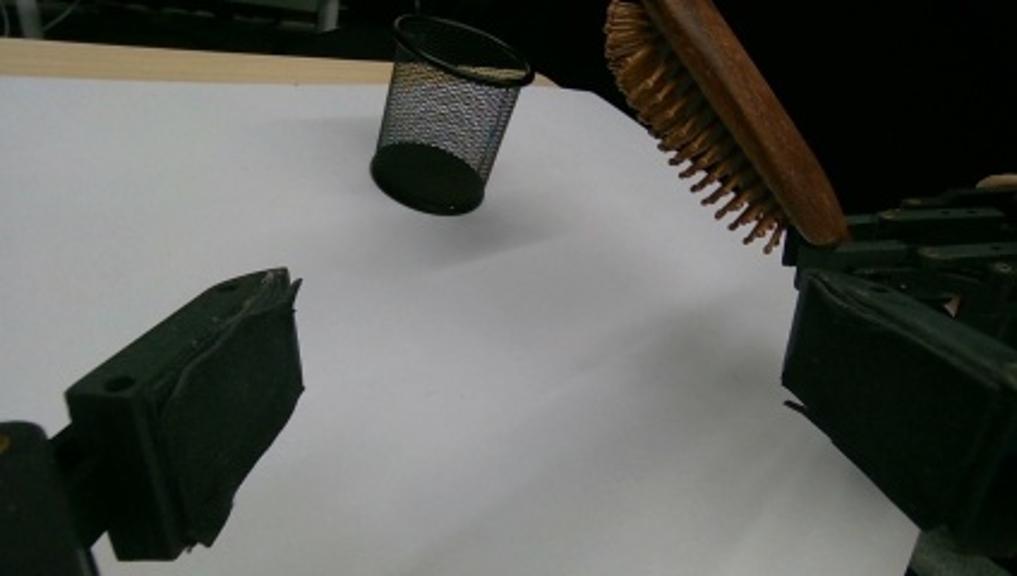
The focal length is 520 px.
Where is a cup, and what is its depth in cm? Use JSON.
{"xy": [461, 73], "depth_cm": 28.7}
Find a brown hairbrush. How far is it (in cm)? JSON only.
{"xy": [703, 102], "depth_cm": 19.1}
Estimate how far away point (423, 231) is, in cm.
33.5
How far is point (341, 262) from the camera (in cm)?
28.9
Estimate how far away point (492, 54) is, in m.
0.35
